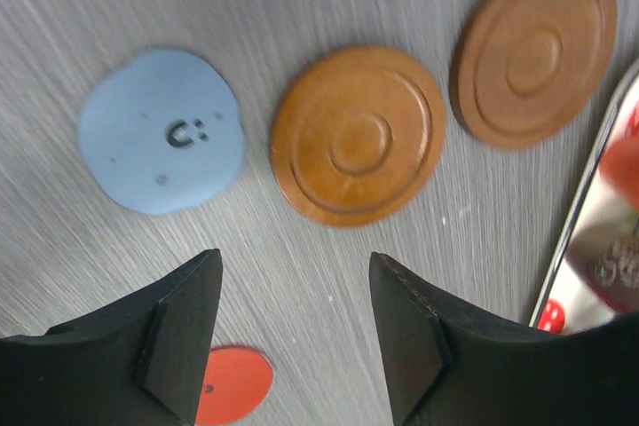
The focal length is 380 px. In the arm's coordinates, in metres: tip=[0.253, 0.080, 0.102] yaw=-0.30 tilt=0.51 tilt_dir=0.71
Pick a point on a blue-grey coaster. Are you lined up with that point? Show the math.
Blue-grey coaster: at (161, 132)
Going straight down, the gripper lands at: (251, 180)
Gap right in the image ≈ -0.046 m
Gap up in the image ≈ 0.032 m
Image right, in the arm's axes = (cos(yaw), sin(yaw)) = (cos(-0.30), sin(-0.30)) = (0.955, -0.296)
Image up, in the arm's axes = (-sin(yaw), cos(yaw)) = (0.296, 0.955)
Move = gap right · image right + gap up · image up = -0.046 · (0.955, -0.296) + 0.032 · (0.296, 0.955) = (-0.034, 0.044) m
Goal = tip + move = (0.253, 0.080) + (-0.034, 0.044) = (0.219, 0.124) m
Distance to move = √((-0.034)² + 0.044²) = 0.056 m
Lined up (within 0.02 m)? 0.056 ≥ 0.02, so no
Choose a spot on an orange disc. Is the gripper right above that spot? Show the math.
Orange disc: at (359, 120)
Going straight down, the gripper lands at: (251, 180)
Gap right in the image ≈ 0.064 m
Gap up in the image ≈ 0.034 m
Image right, in the arm's axes = (cos(yaw), sin(yaw)) = (cos(-0.30), sin(-0.30)) = (0.955, -0.296)
Image up, in the arm's axes = (-sin(yaw), cos(yaw)) = (0.296, 0.955)
Move = gap right · image right + gap up · image up = 0.064 · (0.955, -0.296) + 0.034 · (0.296, 0.955) = (0.071, 0.014) m
Goal = tip + move = (0.253, 0.080) + (0.071, 0.014) = (0.324, 0.094) m
Distance to move = √(0.071² + 0.014²) = 0.072 m
Lined up (within 0.02 m)? 0.072 ≥ 0.02, so no
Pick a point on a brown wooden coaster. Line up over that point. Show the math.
Brown wooden coaster: at (537, 43)
Going straight down, the gripper lands at: (251, 180)
Gap right in the image ≈ 0.174 m
Gap up in the image ≈ 0.076 m
Image right, in the arm's axes = (cos(yaw), sin(yaw)) = (cos(-0.30), sin(-0.30)) = (0.955, -0.296)
Image up, in the arm's axes = (-sin(yaw), cos(yaw)) = (0.296, 0.955)
Move = gap right · image right + gap up · image up = 0.174 · (0.955, -0.296) + 0.076 · (0.296, 0.955) = (0.189, 0.021) m
Goal = tip + move = (0.253, 0.080) + (0.189, 0.021) = (0.442, 0.101) m
Distance to move = √(0.189² + 0.021²) = 0.190 m
Lined up before the move (within 0.02 m)? 0.190 ≥ 0.02, so no
